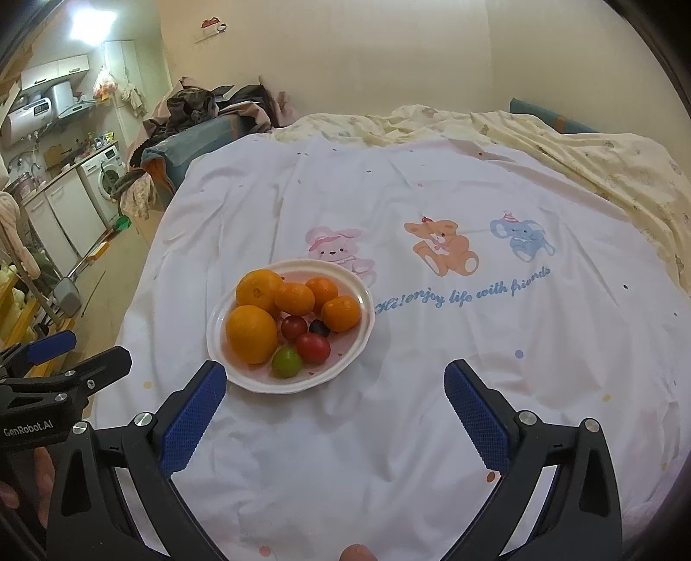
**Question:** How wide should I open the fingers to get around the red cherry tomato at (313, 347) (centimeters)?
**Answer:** 3.7 centimeters

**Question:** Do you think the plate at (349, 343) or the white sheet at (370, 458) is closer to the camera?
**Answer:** the white sheet

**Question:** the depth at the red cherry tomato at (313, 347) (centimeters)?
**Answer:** 26.5 centimeters

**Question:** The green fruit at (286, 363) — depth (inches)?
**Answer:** 10.1 inches

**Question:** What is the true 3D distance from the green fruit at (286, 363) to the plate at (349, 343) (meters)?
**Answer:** 0.069 meters

